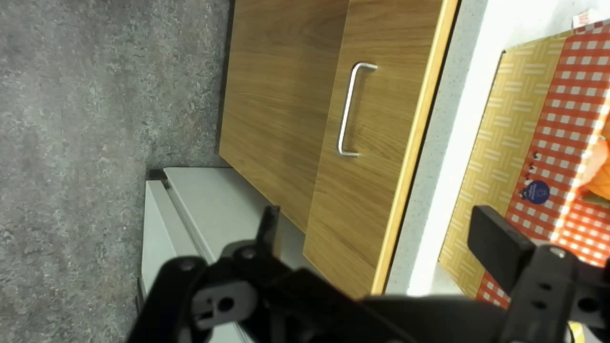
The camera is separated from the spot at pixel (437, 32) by 32.6 cm.
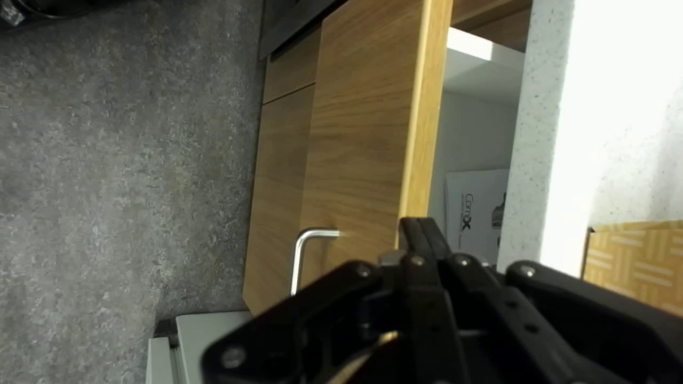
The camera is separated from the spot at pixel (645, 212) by 24.5 cm.
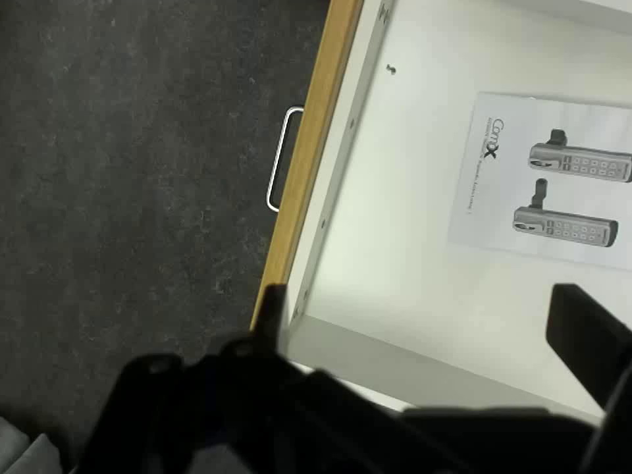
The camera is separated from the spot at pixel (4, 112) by 138.4 cm.
